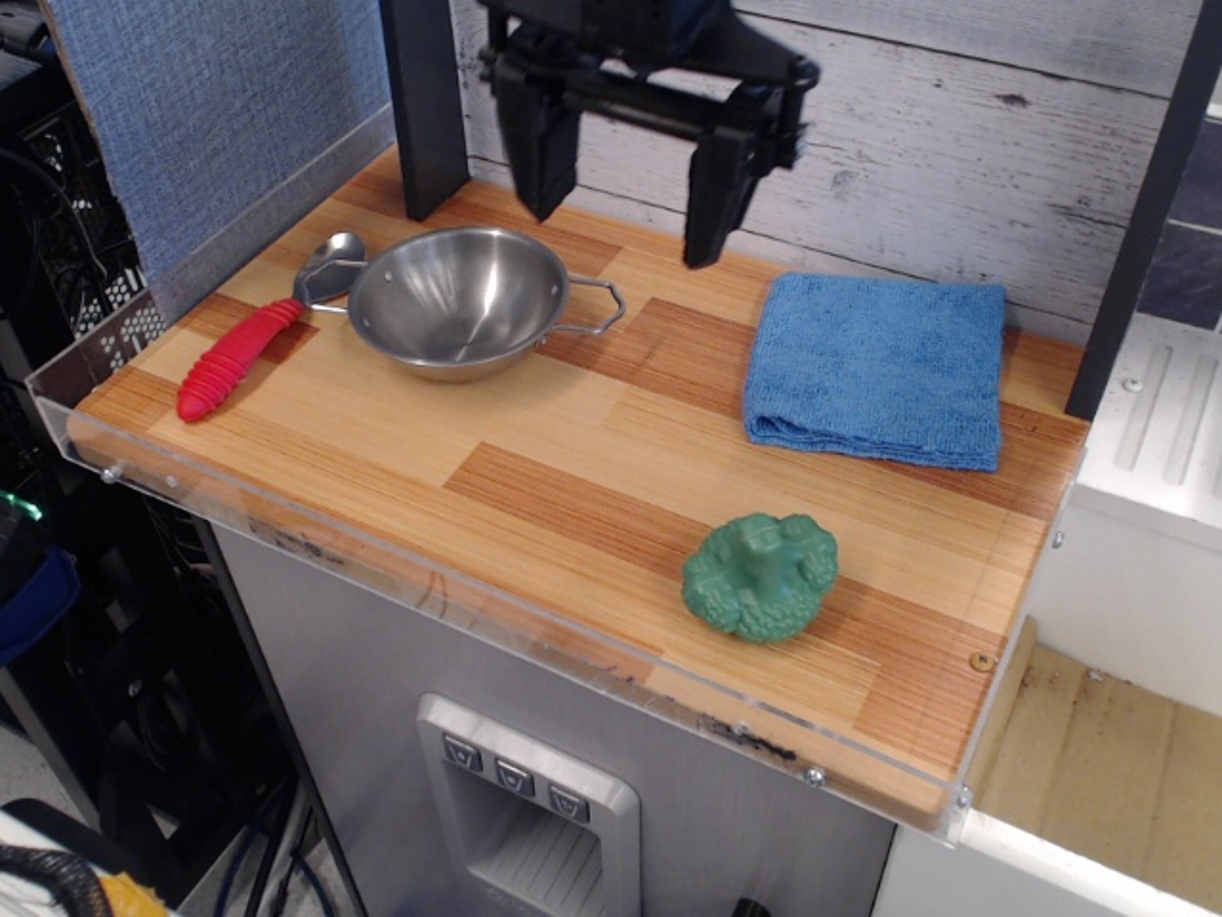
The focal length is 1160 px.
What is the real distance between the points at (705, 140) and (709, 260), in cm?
4.3
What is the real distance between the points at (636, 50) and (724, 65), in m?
0.024
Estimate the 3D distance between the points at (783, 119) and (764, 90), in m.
0.011
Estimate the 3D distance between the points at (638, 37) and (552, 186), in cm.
7.0
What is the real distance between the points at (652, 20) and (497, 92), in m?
0.057
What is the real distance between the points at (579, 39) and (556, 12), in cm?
1.4
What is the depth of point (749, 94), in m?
0.320
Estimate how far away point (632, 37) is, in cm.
31.0
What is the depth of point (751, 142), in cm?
31.8
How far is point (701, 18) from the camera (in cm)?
32.3
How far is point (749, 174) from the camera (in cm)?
32.8
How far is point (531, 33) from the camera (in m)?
0.339
